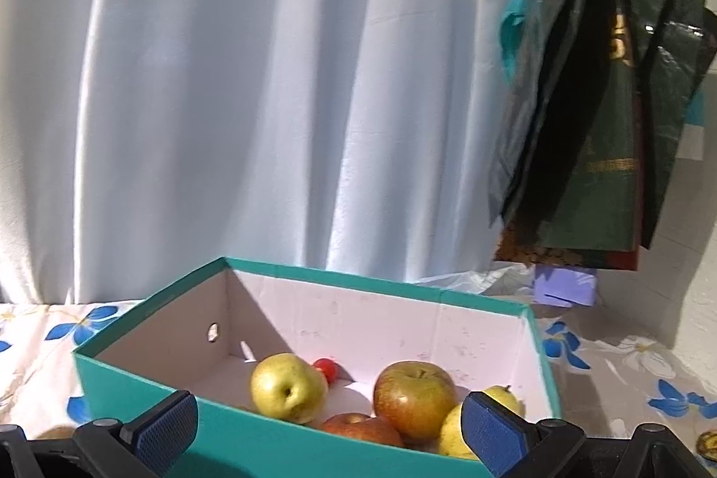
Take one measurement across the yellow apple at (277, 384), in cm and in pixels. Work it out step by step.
Real size ≈ 6.3 cm
Endpoints: (250, 378), (326, 396)
Apparent size = √((326 − 250)² + (396 − 378)²) = 78 px
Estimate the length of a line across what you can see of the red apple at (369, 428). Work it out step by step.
Real size ≈ 5.2 cm
Endpoints: (326, 420), (399, 434)
Apparent size = √((399 − 326)² + (434 − 420)²) = 74 px
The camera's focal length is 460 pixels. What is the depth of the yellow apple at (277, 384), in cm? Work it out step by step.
Depth = focal length × real size / apparent size = 460 × 6.3 / 78 = 37.2 cm
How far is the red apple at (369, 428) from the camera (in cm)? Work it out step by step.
Depth = focal length × real size / apparent size = 460 × 5.2 / 74 = 32.3 cm
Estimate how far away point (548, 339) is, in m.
0.525
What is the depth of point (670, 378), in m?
0.432
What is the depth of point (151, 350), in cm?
34.2
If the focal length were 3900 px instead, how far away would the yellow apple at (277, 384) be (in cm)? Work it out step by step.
Depth = focal length × real size / apparent size = 3900 × 6.3 / 78 = 315.0 cm
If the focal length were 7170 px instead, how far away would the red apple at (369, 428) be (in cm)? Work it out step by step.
Depth = focal length × real size / apparent size = 7170 × 5.2 / 74 = 503.8 cm
